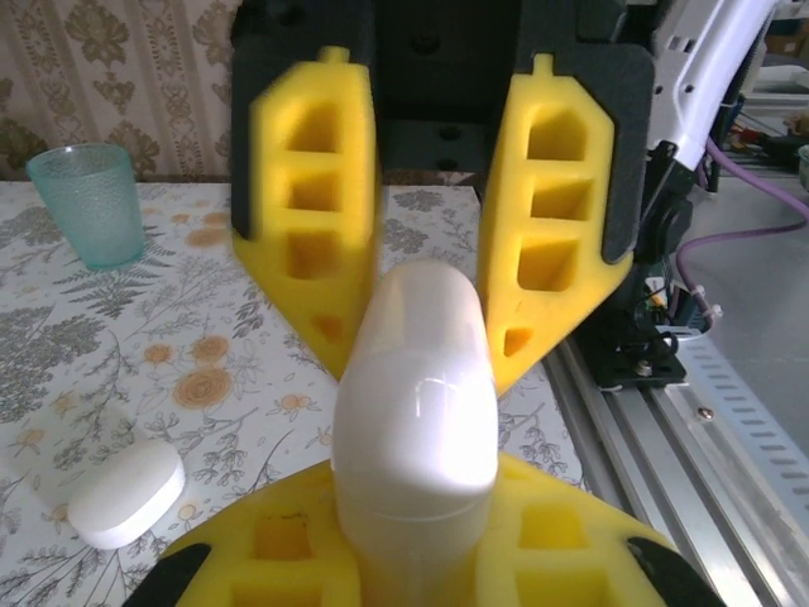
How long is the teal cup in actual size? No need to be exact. about 11 centimetres
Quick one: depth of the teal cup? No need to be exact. about 40 centimetres
